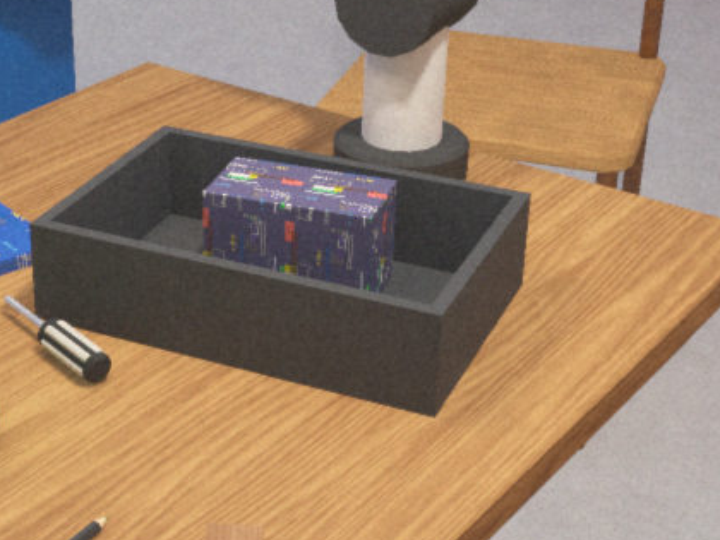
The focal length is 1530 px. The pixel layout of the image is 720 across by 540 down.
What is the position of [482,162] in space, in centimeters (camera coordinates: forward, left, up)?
(135.7, -10.7, 9.5)

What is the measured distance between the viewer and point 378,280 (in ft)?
3.65

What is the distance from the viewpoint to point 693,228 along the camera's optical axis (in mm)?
1251

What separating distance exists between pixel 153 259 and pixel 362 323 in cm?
15.1

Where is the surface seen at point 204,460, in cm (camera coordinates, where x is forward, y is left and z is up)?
(93.5, 9.5, -11.7)

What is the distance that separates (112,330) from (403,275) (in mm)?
230

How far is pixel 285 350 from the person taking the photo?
1.01m

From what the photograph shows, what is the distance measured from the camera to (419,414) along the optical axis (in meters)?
0.99

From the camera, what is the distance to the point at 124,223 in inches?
45.64

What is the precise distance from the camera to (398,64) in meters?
1.25

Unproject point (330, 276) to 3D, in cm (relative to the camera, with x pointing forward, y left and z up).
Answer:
(109.1, 2.1, -0.5)

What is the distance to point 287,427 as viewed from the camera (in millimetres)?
971

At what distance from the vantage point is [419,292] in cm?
113.2

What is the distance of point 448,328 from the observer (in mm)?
975
